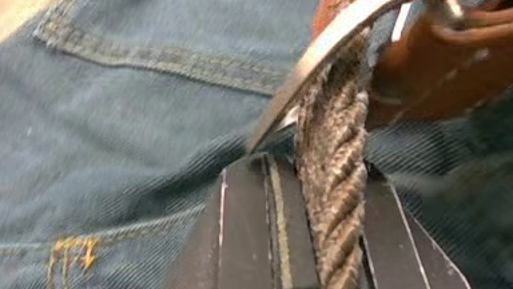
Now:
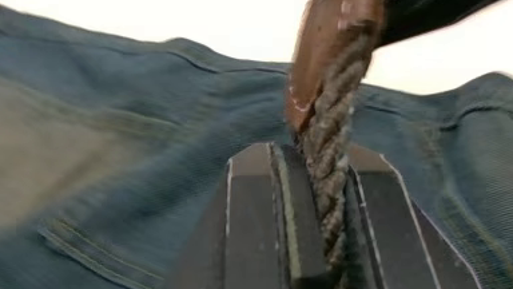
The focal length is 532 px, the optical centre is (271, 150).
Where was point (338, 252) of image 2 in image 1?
on the gripper
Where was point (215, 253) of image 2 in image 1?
on the gripper
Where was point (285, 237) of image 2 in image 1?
on the gripper
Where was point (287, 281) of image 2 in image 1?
on the gripper
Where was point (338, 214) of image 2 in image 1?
on the gripper
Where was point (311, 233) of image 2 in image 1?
on the gripper
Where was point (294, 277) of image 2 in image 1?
on the gripper
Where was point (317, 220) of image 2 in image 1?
on the gripper
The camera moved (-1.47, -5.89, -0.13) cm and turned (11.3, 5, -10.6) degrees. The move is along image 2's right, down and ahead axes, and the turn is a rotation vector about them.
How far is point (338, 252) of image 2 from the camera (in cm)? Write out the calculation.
Match in image 1: it moves with the camera, so can't triangulate
Estimated depth ≈ 6.7 cm
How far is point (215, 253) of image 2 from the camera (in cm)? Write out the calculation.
Match in image 1: it moves with the camera, so can't triangulate
Estimated depth ≈ 6.5 cm
